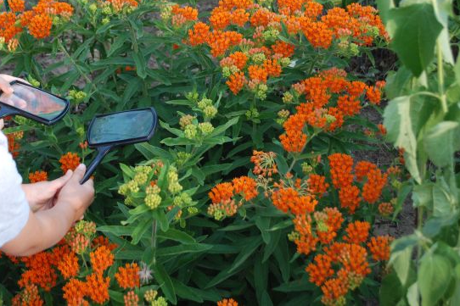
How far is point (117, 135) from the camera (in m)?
1.96
